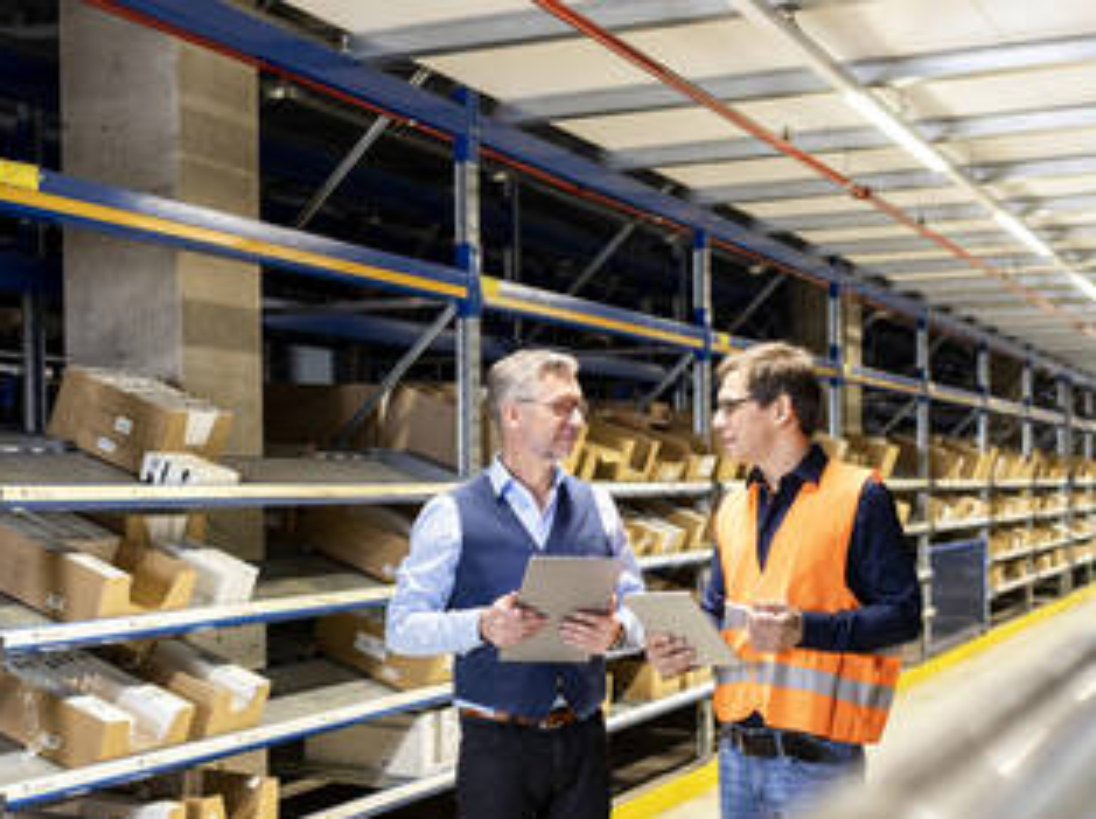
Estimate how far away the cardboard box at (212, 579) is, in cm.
456.2
